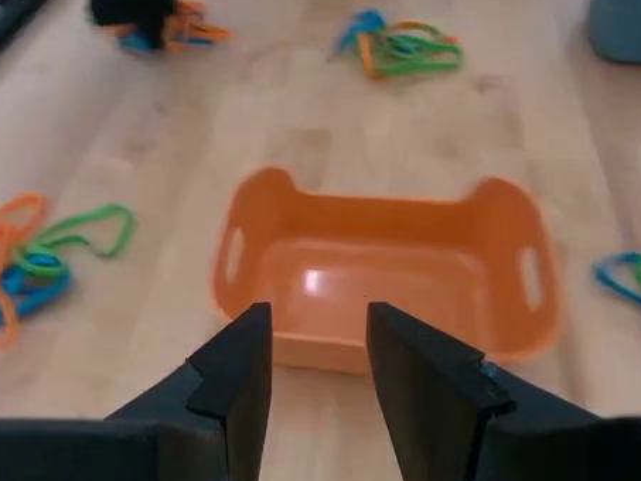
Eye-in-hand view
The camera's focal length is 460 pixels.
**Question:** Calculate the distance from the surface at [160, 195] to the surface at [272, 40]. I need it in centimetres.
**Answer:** approximately 20.7 cm

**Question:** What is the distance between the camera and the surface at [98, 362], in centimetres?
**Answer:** approximately 24.6 cm

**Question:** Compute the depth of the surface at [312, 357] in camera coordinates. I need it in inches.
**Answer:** approximately 8.5 in

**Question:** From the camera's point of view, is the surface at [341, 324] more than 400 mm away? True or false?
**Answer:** false

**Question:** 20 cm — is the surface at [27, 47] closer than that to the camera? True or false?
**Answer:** false

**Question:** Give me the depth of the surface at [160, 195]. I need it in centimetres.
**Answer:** approximately 32.1 cm

